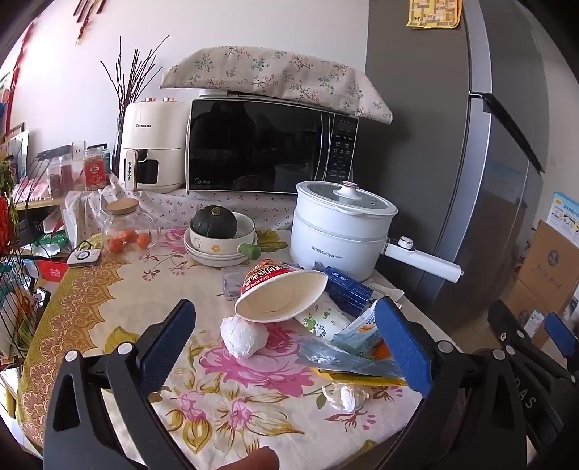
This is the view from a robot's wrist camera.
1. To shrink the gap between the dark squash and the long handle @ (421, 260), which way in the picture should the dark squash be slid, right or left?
right
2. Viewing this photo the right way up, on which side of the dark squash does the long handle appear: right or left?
right
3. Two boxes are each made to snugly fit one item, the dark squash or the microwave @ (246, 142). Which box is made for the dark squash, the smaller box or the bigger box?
the smaller box
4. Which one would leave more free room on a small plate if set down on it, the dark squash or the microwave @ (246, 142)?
the dark squash
